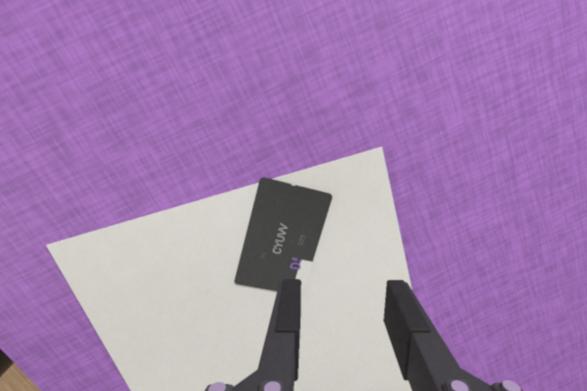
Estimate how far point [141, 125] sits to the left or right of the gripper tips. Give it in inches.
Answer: Roughly 5 inches left.
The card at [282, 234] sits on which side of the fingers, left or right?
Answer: Left for the card at [282, 234].
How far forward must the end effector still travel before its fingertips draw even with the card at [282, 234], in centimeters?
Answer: Approximately 9 centimeters.
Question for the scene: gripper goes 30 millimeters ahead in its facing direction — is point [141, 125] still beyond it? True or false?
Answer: True.
